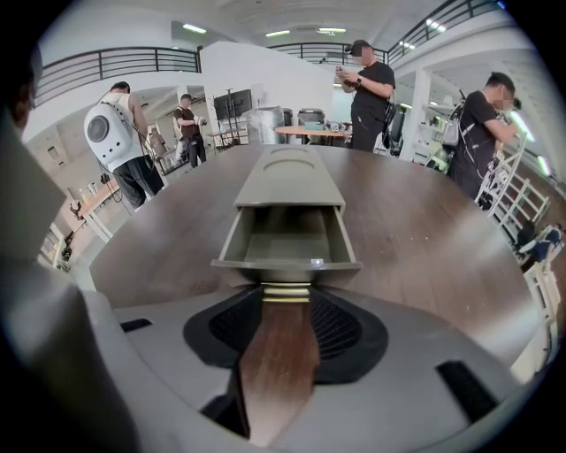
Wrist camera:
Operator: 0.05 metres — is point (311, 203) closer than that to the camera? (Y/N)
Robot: N
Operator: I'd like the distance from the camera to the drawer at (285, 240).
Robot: 16.5 centimetres from the camera.
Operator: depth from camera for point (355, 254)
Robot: Somewhere near 15.8 centimetres.
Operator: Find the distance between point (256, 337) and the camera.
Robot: 10.0 centimetres.
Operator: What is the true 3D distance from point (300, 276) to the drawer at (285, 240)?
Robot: About 7.0 centimetres, straight-line.
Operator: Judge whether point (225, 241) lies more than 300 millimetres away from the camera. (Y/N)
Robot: N
